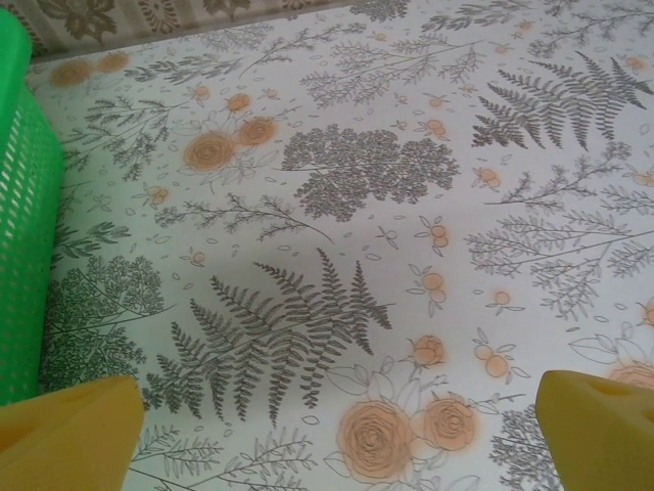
**Out of point (533, 345) and point (374, 21), which one is the farther away? Format: JSON**
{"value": "point (374, 21)"}

**nearer the camera? point (191, 314) or point (33, 32)
Format: JSON**
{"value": "point (191, 314)"}

**Estimate depth: point (161, 87). Report lengths in mm. Format: JSON**
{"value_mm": 354}

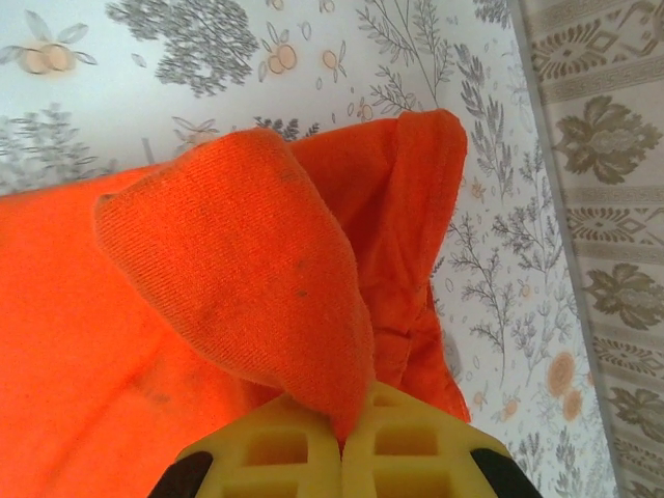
**Out of point (405, 24) and point (243, 279), which one is the farther away? Format: JSON**
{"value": "point (405, 24)"}

**nearer the camera? point (320, 421) or point (545, 377)
Format: JSON**
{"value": "point (320, 421)"}

**Estimate depth: point (577, 58). Report lengths in mm. Format: JSON**
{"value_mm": 291}

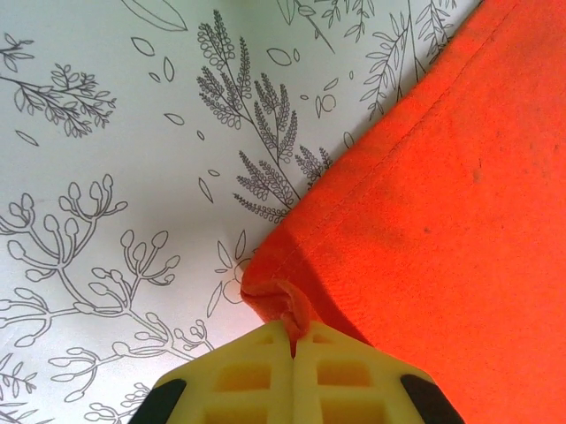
**Out of point (187, 190) and point (513, 250), which one is the farther away? Format: JSON**
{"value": "point (513, 250)"}

**nearer the camera? point (279, 98) or point (278, 355)
Format: JSON**
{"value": "point (278, 355)"}

**Estimate depth: point (251, 387). Report lengths in mm. Format: JSON**
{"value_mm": 73}

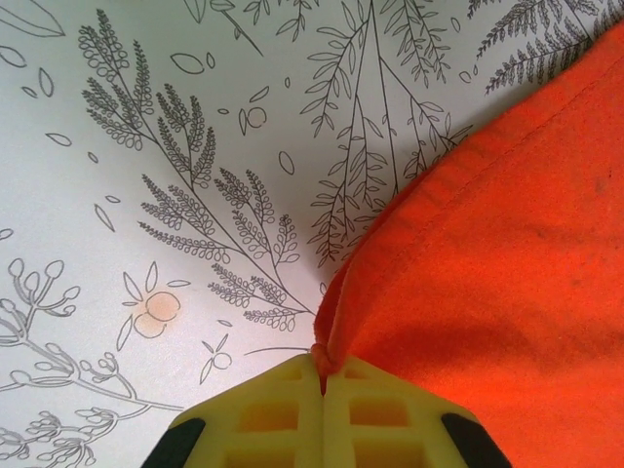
**nearer the camera? point (520, 129) or point (499, 394)
Format: JSON**
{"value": "point (520, 129)"}

**Estimate depth: point (583, 94). Report lengths in mm. Format: JSON**
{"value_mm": 138}

